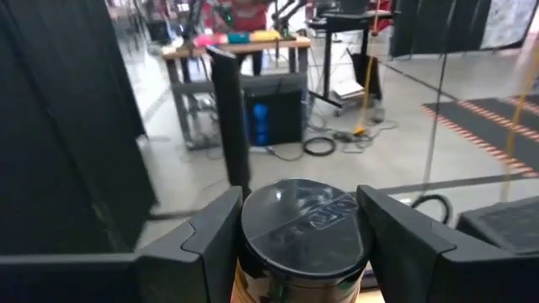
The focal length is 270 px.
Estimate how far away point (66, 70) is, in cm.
99.0
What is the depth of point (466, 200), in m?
1.69
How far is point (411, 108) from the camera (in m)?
2.97
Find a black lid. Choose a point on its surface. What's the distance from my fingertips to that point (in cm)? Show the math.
Where the fingertips would meet: at (297, 201), depth ≈ 11.0 cm
Black lid: at (306, 236), depth ≈ 8.4 cm
Forward = object depth - fingertip depth = 8.4 - 11.0 = -2.6 cm
Right of the fingertips ≈ 0.0 cm
Down from the fingertips ≈ 0.6 cm
Total distance = √(forward² + right² + down²) = √((-2.6)² + 0.0² + 0.6²) = 2.7 cm
